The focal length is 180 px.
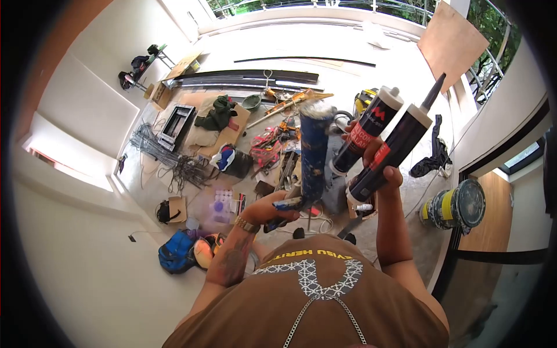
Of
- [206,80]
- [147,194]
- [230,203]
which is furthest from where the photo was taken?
[206,80]

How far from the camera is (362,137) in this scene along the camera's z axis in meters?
0.293

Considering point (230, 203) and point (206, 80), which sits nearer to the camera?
point (230, 203)

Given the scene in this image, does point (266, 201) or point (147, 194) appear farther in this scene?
point (147, 194)

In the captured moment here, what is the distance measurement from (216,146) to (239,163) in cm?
28.6

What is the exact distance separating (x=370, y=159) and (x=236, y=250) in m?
0.366

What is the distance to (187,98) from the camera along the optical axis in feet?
7.786

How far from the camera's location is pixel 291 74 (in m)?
2.010

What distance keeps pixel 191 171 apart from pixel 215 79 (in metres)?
1.574

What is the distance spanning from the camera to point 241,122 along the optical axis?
1.622 m

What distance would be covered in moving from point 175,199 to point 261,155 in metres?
1.249

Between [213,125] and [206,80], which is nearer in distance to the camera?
[213,125]

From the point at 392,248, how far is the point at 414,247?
50.44 inches

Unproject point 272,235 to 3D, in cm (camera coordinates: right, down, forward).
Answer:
(-11.9, 55.2, 149.1)

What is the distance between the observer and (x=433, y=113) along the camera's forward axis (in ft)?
4.869

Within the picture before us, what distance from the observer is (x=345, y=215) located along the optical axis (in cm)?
132.6

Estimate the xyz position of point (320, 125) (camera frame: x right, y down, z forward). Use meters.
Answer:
(0.046, -0.063, 0.229)

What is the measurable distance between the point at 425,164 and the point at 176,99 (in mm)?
3692

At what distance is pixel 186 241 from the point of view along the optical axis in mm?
1438

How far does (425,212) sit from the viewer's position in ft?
3.574

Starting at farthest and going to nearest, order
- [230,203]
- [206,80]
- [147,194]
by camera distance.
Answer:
[206,80] > [147,194] > [230,203]

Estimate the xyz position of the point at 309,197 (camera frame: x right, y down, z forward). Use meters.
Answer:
(0.052, 0.054, 0.391)

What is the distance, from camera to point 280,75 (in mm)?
2043
